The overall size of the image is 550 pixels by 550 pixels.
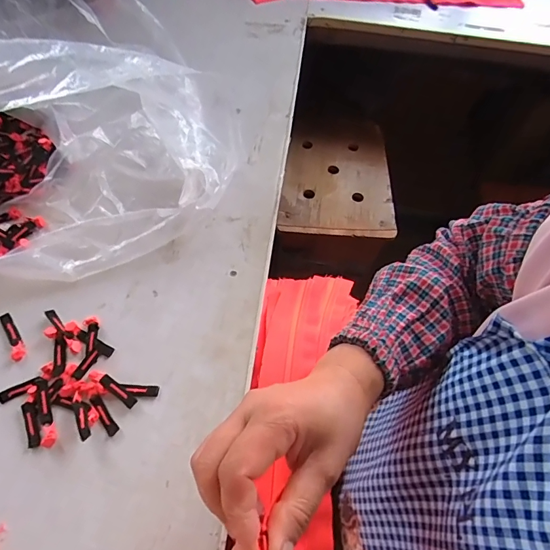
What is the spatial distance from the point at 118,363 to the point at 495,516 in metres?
0.377

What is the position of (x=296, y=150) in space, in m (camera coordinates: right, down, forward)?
(0.049, -0.286, 0.895)

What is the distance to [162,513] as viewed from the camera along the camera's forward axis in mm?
376

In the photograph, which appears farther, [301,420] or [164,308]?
[164,308]

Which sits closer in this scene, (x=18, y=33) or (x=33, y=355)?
(x=33, y=355)

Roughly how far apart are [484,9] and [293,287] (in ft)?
2.970

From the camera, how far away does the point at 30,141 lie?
1.921 feet

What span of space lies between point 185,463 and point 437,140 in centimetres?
118.1

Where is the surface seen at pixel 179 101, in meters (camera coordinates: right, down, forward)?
(-0.150, -0.273, 0.611)

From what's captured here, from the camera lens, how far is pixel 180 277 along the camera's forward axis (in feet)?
1.631

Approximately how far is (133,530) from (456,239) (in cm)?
40.7

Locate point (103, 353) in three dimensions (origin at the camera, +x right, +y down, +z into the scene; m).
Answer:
(-0.197, 0.090, 0.444)

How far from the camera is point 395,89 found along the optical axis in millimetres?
1020

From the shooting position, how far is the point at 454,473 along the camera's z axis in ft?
0.877

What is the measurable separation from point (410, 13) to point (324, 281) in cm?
69.1

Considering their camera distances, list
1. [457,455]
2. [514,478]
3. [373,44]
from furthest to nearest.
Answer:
1. [373,44]
2. [457,455]
3. [514,478]

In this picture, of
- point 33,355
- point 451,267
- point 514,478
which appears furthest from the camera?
point 33,355

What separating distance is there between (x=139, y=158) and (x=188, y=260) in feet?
0.655

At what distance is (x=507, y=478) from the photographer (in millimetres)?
217

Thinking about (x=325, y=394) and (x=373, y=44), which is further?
(x=373, y=44)

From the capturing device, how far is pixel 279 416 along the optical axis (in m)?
0.213

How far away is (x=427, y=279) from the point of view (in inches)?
12.72

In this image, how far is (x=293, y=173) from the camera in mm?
848
